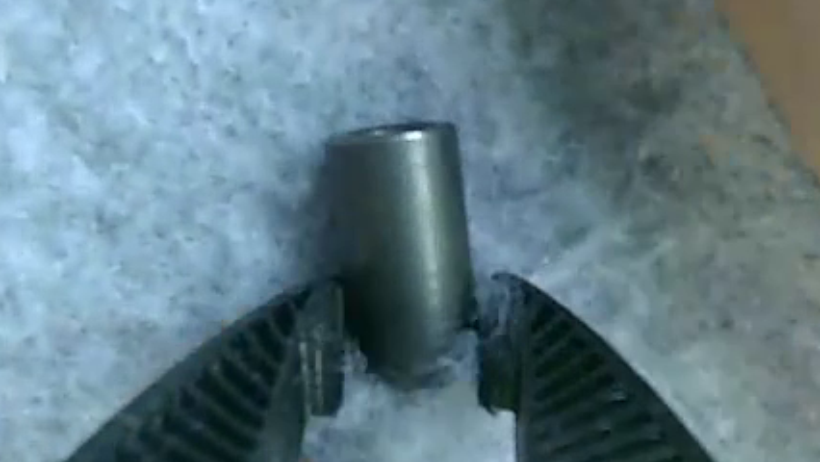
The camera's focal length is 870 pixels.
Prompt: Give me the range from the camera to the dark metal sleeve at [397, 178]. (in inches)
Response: 4.1

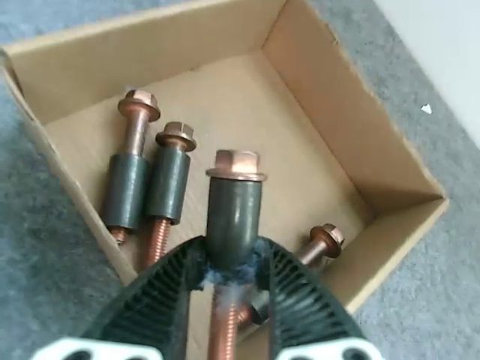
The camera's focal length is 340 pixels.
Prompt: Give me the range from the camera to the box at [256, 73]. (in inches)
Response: 8.6

